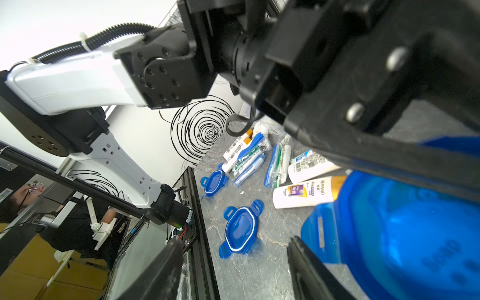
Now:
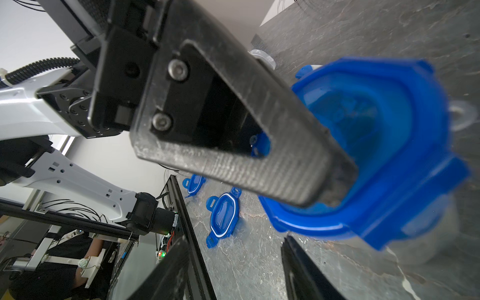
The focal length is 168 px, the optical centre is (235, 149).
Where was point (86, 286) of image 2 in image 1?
[95, 248]
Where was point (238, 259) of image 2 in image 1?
[250, 280]
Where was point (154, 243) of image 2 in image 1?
[165, 231]
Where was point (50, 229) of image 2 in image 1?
[75, 194]
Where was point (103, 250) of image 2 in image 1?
[115, 219]
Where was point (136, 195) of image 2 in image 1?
[161, 186]
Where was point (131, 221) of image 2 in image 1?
[153, 210]
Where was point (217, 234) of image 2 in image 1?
[232, 247]
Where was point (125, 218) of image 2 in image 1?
[149, 206]
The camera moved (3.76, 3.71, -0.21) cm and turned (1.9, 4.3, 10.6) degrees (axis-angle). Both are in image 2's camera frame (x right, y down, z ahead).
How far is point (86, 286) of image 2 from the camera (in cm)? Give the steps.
Match in image 1: (95, 248)
Lens distortion: small, but non-square pixels can throw off triangulation
Depth by eye ≈ 107.4 cm
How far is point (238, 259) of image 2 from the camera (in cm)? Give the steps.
Match in image 1: (250, 280)
Lens distortion: small, but non-square pixels can throw off triangulation
Depth by eye ≈ 27.3 cm
